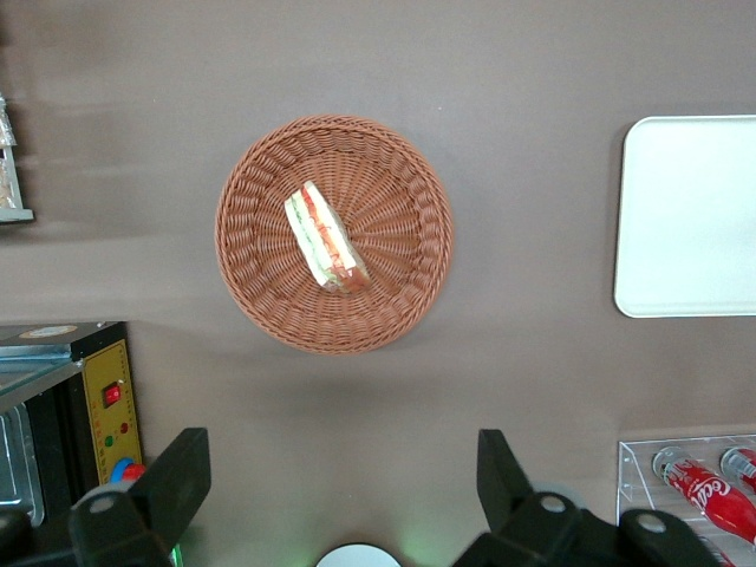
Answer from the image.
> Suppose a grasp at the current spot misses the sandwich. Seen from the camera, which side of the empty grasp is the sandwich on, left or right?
Left
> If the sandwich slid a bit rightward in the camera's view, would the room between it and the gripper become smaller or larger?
Smaller
